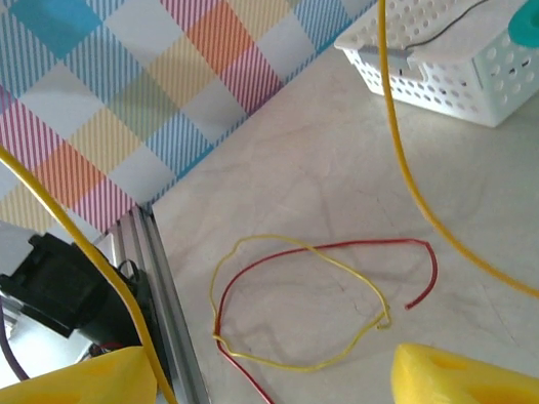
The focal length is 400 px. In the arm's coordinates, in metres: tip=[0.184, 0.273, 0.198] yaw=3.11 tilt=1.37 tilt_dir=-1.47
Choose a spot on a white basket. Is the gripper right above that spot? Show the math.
White basket: at (455, 59)
Where the gripper would land: below the image
Offset right in the image ≈ 0.110 m
Offset up in the image ≈ 0.268 m
Image right, in the arm's axes = (cos(yaw), sin(yaw)) = (cos(3.11), sin(3.11)) = (-1.000, 0.032)
Image up, in the arm's axes = (-sin(yaw), cos(yaw)) = (-0.032, -1.000)
Move = offset right × image right + offset up × image up = 0.110 × (-1.000, 0.032) + 0.268 × (-0.032, -1.000) = (-0.119, -0.264) m
Target = tip + move = (0.184, 0.273) + (-0.119, -0.264) = (0.065, 0.009) m
Length of the move = √((-0.119)² + (-0.264)²) = 0.290 m
Lined up (within 0.02 m)? 0.290 ≥ 0.02, so no
